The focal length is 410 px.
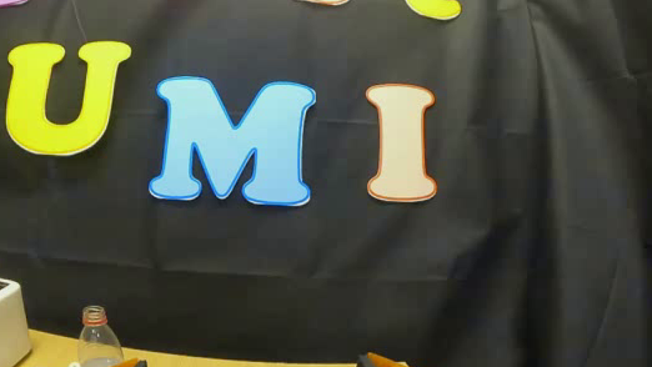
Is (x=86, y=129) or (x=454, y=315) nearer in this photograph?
(x=86, y=129)

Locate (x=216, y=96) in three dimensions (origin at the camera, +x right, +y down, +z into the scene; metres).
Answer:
(-0.234, -0.218, 0.840)

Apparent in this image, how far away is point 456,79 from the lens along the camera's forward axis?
93.9 cm

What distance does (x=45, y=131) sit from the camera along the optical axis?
0.75m

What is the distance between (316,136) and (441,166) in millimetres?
300

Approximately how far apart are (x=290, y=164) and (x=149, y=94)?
1.191 ft

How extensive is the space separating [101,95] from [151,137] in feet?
0.56

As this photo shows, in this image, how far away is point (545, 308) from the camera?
2.363ft

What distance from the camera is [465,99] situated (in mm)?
933

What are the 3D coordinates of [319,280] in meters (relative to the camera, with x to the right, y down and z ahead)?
(-0.010, 0.238, 0.854)

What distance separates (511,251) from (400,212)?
11.38 inches

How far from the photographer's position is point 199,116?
32.75 inches

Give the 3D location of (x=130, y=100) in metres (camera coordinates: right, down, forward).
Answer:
(-0.427, -0.216, 0.802)

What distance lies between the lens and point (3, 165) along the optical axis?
28.29 inches

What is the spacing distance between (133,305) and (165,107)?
1.679 feet

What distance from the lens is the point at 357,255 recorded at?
0.87 m

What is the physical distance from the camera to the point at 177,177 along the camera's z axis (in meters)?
0.82

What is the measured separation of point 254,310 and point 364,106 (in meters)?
0.57

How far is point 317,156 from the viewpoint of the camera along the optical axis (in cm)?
87.1
